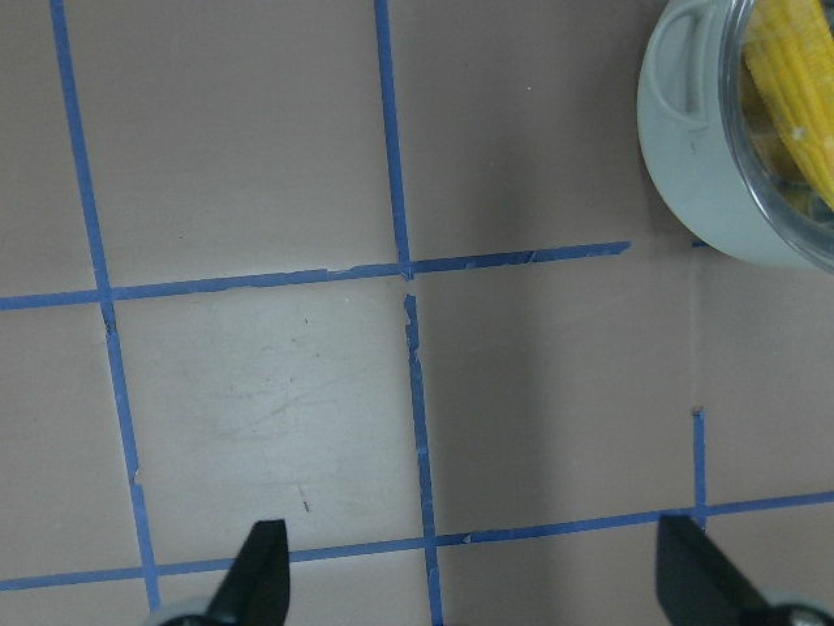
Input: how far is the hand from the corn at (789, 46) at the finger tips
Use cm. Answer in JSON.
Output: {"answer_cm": 39.0}
